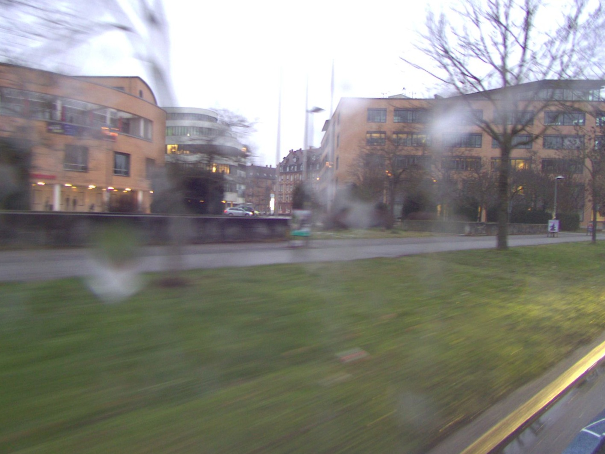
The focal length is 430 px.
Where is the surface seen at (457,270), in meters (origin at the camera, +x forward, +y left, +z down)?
(10.60, -3.63, 1.00)

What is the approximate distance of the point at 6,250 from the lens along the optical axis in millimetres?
9159

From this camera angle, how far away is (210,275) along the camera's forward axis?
7.31 metres

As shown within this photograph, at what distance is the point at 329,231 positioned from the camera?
75.6ft

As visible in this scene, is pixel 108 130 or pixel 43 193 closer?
pixel 108 130

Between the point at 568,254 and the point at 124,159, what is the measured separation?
45.9m

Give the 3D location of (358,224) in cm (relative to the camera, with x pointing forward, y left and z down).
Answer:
(3014, -378, -18)

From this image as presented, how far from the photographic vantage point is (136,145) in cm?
4480

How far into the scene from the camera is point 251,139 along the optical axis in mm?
21754

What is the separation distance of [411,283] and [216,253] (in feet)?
16.8

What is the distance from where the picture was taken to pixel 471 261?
12523mm

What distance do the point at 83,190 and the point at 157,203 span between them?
2636cm

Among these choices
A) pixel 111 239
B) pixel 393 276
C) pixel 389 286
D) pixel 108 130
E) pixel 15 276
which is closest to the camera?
pixel 15 276

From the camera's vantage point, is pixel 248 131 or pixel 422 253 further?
pixel 248 131

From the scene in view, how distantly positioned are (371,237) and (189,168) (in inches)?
354

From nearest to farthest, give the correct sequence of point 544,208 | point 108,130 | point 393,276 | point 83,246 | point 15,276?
point 15,276, point 393,276, point 83,246, point 108,130, point 544,208

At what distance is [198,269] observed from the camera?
7.72 metres

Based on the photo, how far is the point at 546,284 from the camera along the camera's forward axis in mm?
9233

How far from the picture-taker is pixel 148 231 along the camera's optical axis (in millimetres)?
12513

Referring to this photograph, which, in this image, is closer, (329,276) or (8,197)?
(329,276)

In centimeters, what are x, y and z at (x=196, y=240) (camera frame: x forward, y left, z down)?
(1377, 351, 42)

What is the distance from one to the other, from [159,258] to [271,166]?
47.0ft

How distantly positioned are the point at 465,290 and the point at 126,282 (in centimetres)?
581
